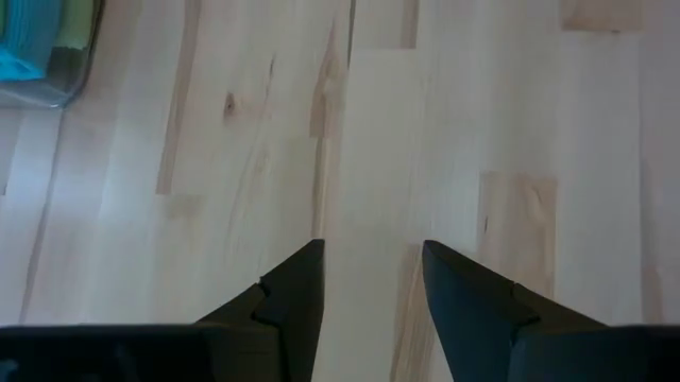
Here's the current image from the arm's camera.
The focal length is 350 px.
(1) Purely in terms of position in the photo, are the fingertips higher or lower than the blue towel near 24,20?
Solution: lower
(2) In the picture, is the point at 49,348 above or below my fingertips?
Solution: below
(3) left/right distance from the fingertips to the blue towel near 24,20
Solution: left: 21.9 cm
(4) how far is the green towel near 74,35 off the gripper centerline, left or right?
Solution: left: 21.5 cm
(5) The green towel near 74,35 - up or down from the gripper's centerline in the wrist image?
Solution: up
